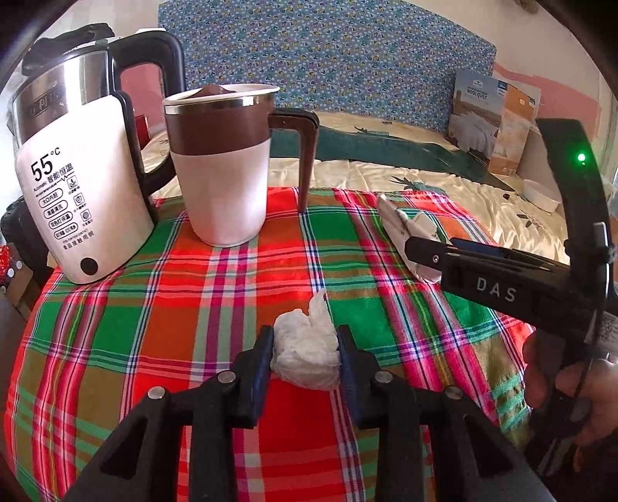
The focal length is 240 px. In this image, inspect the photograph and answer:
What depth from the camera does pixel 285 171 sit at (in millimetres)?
502

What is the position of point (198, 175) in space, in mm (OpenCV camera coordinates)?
(-78, -69, 150)

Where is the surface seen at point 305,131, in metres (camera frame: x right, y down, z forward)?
(0.000, -0.102, 0.153)

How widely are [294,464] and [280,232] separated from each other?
191 millimetres

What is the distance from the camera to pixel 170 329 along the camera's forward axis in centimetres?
14.4

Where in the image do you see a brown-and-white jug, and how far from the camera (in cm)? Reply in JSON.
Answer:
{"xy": [224, 170], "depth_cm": 14.9}

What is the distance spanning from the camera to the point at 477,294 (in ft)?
0.29

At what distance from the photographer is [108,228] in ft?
0.52

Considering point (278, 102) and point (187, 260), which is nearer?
point (187, 260)

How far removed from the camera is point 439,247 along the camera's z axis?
13.7cm

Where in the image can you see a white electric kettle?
(77, 182)

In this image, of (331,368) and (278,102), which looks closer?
(331,368)

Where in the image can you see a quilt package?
(491, 120)

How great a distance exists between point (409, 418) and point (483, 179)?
1067 mm

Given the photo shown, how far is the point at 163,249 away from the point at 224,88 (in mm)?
154

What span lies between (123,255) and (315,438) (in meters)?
0.23

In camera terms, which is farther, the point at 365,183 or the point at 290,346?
the point at 365,183

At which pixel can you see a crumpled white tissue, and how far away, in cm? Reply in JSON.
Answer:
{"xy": [305, 353], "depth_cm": 9.6}

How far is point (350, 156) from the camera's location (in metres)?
0.64

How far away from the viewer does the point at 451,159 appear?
0.84m

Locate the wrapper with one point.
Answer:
(406, 232)

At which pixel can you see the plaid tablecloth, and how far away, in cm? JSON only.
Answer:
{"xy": [155, 328], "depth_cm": 14.2}

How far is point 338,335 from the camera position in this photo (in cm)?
10.7
